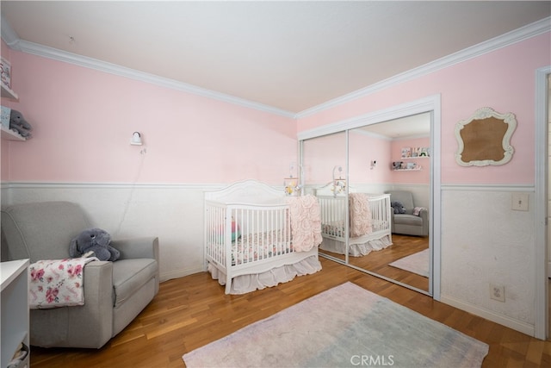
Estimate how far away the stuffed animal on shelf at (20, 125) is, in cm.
168.3
